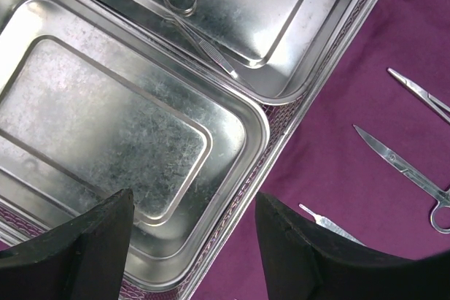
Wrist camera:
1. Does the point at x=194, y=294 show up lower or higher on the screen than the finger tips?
The point at x=194, y=294 is lower in the picture.
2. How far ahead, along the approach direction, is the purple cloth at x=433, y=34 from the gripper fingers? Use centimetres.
Approx. 18.2 centimeters.
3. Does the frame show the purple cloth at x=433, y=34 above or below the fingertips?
In the frame, the purple cloth at x=433, y=34 is above the fingertips.
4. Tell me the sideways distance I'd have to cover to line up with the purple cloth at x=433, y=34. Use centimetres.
From here, 21.3 centimeters right.
